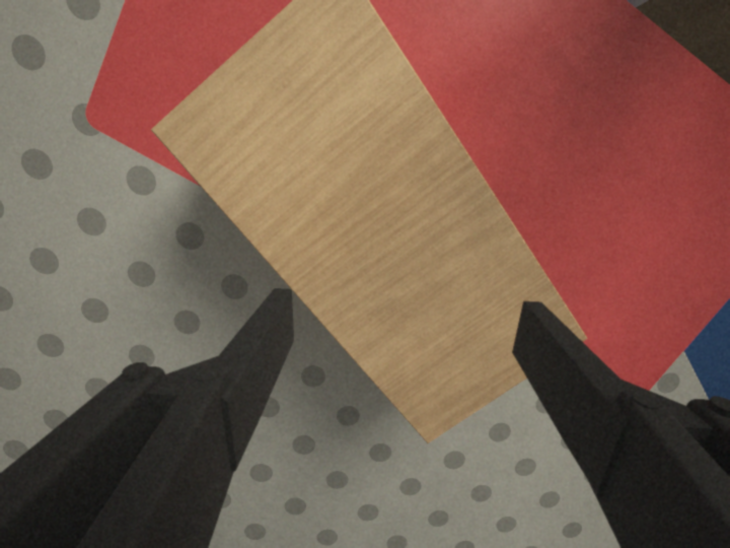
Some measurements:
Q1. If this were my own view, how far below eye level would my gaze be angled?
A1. about 74°

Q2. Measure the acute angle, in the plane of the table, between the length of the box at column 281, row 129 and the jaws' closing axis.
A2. about 50°

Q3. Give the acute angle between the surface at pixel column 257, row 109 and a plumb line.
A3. about 90°

